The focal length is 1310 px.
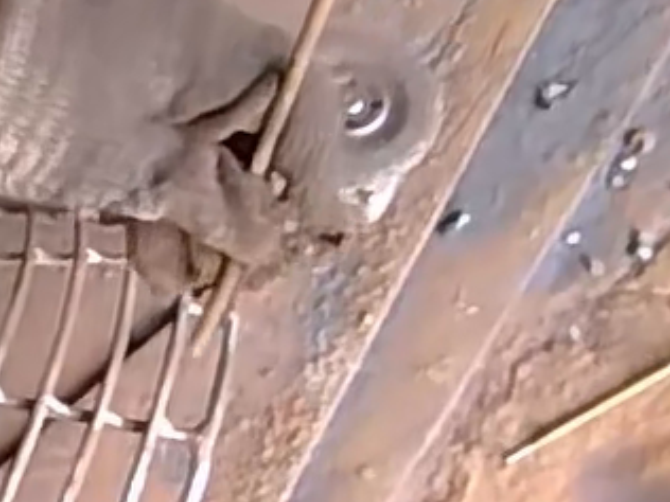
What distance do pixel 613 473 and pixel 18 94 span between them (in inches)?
14.15

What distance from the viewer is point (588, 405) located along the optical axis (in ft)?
2.025

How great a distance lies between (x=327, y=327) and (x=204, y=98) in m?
0.231

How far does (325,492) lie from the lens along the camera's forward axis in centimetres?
58.3

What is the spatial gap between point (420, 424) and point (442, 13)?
207 mm

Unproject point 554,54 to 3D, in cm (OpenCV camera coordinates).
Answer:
(11.0, -9.9, 68.4)

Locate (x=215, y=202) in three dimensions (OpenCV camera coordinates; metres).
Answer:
(-0.036, -0.015, 0.390)

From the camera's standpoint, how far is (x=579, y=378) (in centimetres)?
62.3

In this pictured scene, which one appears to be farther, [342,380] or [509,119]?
[509,119]

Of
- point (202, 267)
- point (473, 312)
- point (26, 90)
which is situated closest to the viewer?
point (26, 90)

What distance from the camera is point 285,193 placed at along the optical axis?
0.395 m

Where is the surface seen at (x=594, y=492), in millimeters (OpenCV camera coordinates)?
(118, 110, 605)

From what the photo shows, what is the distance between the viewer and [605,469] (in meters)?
0.608

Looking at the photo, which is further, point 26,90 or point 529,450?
point 529,450

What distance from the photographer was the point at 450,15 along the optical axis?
662 mm

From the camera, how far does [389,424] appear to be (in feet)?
1.966

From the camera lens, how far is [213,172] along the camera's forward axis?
385 millimetres

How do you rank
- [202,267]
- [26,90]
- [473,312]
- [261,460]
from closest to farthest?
[26,90] → [202,267] → [261,460] → [473,312]

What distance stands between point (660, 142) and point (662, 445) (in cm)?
15.6

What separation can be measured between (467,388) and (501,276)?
59 mm

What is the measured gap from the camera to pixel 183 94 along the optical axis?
1.235 feet

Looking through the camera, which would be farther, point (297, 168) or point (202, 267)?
point (202, 267)

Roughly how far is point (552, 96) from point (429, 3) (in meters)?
0.077
